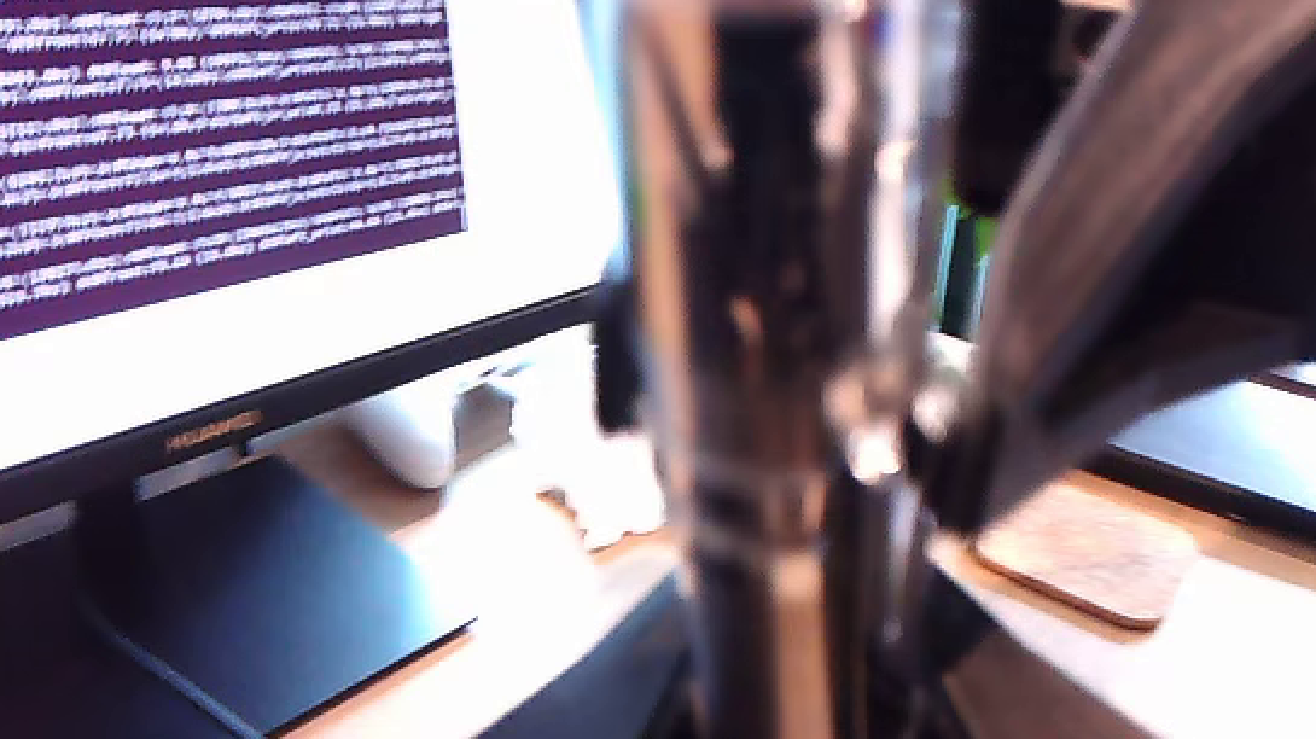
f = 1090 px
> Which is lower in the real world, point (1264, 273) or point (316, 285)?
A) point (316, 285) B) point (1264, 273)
A)
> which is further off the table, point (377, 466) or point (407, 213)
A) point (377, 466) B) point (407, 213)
B)
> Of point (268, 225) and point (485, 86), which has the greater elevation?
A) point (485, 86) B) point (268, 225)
A)
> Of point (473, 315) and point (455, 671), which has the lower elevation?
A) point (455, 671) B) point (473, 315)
A)
